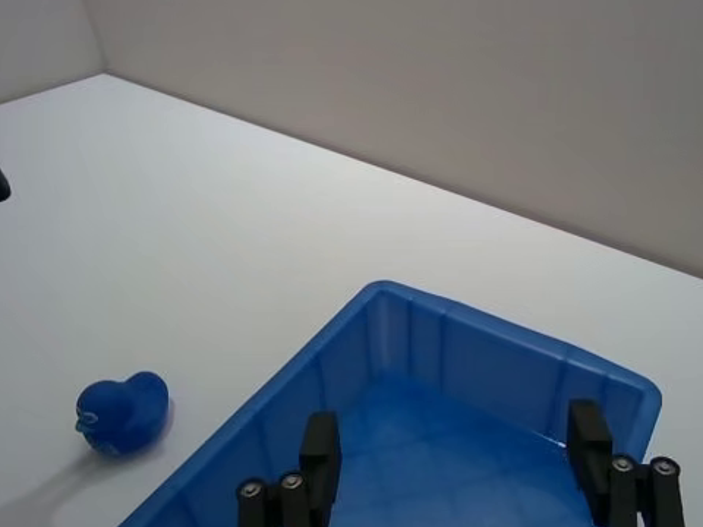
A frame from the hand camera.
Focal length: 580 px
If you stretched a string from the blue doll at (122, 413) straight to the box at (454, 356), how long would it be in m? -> About 0.190m
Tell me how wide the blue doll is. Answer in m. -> About 0.047m
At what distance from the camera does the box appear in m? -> About 0.346m
